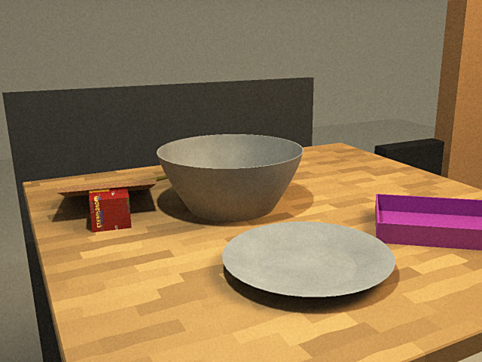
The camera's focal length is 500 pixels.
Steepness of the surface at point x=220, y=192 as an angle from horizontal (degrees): 65
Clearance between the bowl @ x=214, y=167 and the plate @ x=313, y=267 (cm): 5.8
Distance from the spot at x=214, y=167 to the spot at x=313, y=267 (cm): 39.0
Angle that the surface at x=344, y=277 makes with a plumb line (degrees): 89
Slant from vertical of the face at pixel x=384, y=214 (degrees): 89
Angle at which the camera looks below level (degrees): 17
